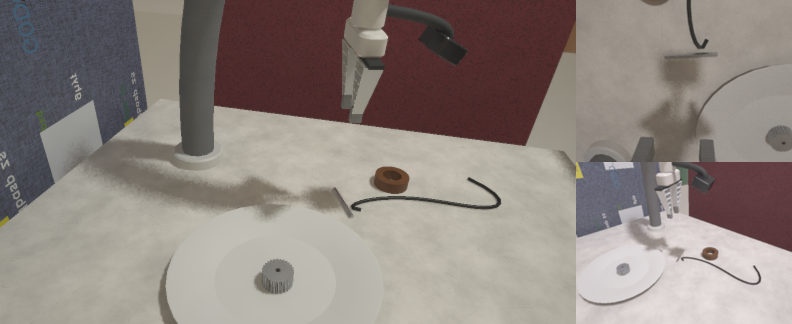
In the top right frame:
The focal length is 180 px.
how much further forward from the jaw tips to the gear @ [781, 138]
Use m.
0.128 m.
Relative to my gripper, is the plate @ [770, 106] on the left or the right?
Right.
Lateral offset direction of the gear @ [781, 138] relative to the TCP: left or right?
Right.
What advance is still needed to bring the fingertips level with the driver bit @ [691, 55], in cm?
15.7 cm.
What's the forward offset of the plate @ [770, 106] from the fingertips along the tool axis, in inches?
5.9 in.
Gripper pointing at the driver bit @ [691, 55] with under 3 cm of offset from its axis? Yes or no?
Yes.
